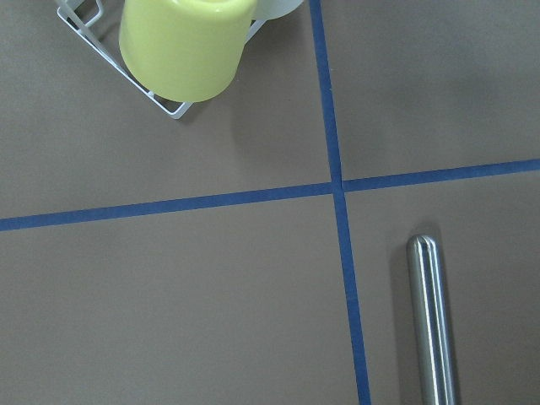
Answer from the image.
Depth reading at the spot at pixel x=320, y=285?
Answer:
12.8 inches.
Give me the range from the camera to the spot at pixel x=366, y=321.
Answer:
12.8 inches.
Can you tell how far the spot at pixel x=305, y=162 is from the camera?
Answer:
13.0 inches.
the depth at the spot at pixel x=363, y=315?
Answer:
12.8 inches.
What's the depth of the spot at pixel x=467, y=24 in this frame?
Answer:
13.4 inches.
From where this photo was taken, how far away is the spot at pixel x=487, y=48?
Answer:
13.4 inches.
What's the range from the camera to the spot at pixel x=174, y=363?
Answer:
12.5 inches.
